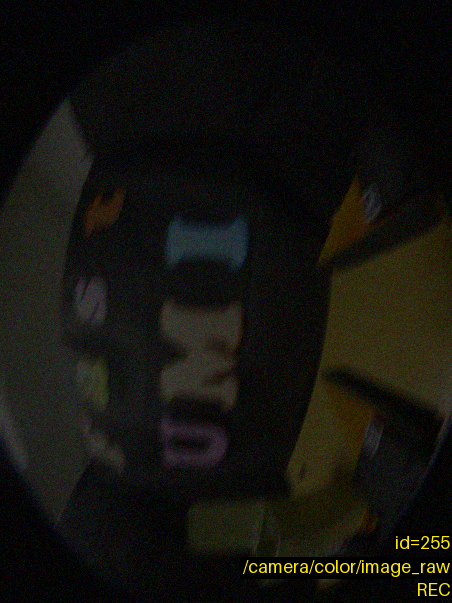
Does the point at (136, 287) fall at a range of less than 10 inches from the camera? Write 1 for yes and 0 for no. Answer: 0
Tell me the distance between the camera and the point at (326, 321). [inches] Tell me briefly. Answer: 25.0 inches.
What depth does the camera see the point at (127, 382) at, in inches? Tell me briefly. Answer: 26.4 inches.
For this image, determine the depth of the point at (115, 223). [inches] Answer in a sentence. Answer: It's about 24.7 inches away.
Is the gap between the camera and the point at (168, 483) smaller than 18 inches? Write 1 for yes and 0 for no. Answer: 0
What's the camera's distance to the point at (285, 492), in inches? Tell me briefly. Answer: 25.7 inches from the camera.
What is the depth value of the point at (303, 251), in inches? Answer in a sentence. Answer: It's about 24.1 inches away.
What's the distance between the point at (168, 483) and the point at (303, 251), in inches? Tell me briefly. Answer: Approximately 46.8 inches.
